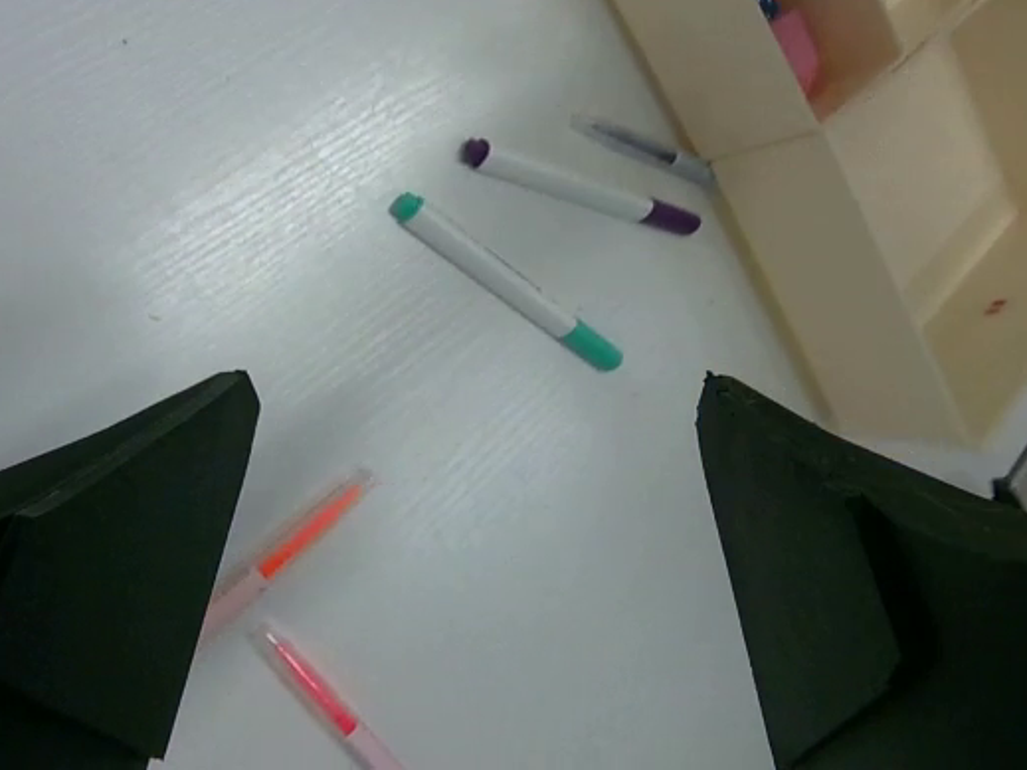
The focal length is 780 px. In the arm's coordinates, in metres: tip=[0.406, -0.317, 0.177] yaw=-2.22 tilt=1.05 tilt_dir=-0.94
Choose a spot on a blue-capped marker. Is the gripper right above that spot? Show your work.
Blue-capped marker: at (438, 230)
Spot straight below the gripper: (296, 388)
Gap right in the image ~ 0.054 m
Gap up in the image ~ 0.063 m
Image right, in the arm's axes = (cos(yaw), sin(yaw)) = (cos(-2.22), sin(-2.22)) = (-0.605, -0.797)
Image up, in the arm's axes = (-sin(yaw), cos(yaw)) = (0.797, -0.605)
Move = gap right * image right + gap up * image up = 0.054 * (-0.605, -0.797) + 0.063 * (0.797, -0.605) = (0.018, -0.081) m
New position = tip + move = (0.406, -0.317) + (0.018, -0.081) = (0.424, -0.398) m
Length of the move = sqrt(0.018**2 + (-0.081)**2) = 0.083 m
Lined up (within 0.02 m)? 0.083 >= 0.02, so no
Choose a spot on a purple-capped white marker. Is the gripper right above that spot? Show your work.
Purple-capped white marker: at (503, 165)
Spot straight below the gripper: (296, 388)
Gap right in the image ~ 0.082 m
Gap up in the image ~ 0.092 m
Image right, in the arm's axes = (cos(yaw), sin(yaw)) = (cos(-2.22), sin(-2.22)) = (-0.605, -0.797)
Image up, in the arm's axes = (-sin(yaw), cos(yaw)) = (0.797, -0.605)
Move = gap right * image right + gap up * image up = 0.082 * (-0.605, -0.797) + 0.092 * (0.797, -0.605) = (0.024, -0.121) m
New position = tip + move = (0.406, -0.317) + (0.024, -0.121) = (0.430, -0.438) m
Length of the move = sqrt(0.024**2 + (-0.121)**2) = 0.123 m
Lined up (within 0.02 m)? 0.123 >= 0.02, so no
